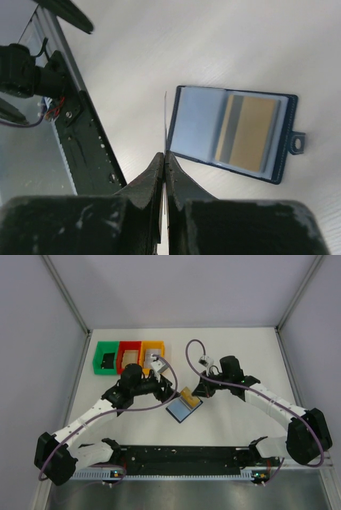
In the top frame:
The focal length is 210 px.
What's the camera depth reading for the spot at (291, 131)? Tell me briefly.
Somewhere near 23.0 centimeters.
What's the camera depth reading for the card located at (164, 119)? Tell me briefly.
About 32.8 centimeters.
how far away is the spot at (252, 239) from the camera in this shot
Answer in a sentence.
Its depth is about 3.0 centimeters.
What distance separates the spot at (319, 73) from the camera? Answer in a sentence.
It's 22.2 centimeters away.
